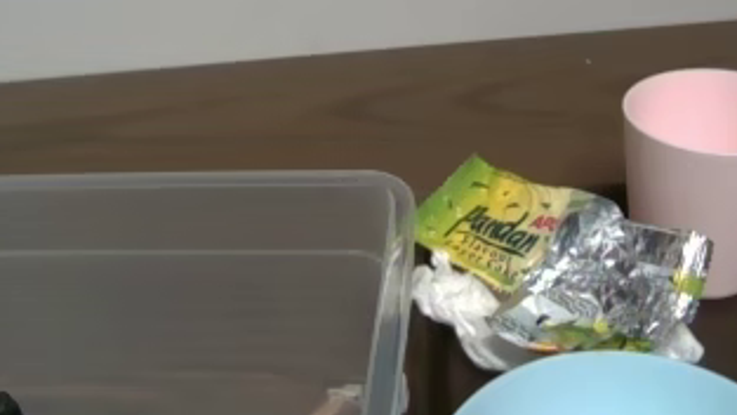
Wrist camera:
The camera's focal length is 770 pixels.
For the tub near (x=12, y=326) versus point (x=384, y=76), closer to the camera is the tub near (x=12, y=326).
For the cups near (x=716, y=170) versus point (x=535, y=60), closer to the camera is the cups near (x=716, y=170).
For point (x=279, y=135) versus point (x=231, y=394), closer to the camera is point (x=231, y=394).
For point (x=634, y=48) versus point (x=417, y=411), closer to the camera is point (x=417, y=411).
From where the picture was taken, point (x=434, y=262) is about 33 cm away.
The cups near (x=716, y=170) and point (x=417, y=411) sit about 15 cm from each other.
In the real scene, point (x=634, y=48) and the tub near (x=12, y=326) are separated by 46 cm, point to point.
